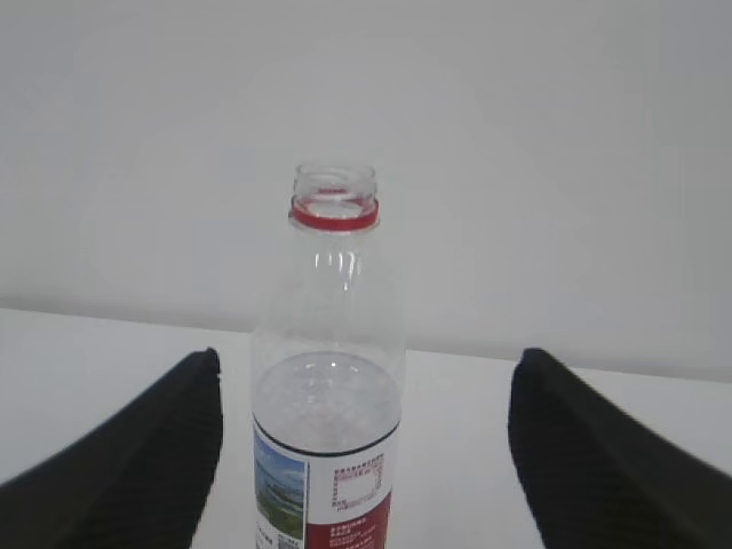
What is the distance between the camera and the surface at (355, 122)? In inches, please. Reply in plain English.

The surface at (355, 122) sits about 16.2 inches away.

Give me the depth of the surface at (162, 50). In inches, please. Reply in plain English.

It's roughly 15.9 inches from the lens.

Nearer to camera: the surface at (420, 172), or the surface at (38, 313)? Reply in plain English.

The surface at (420, 172) is nearer the lens.

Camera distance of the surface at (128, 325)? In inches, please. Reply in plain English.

Roughly 19.1 inches from the viewpoint.

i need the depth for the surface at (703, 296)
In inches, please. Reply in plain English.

I'd say 17.4 inches.

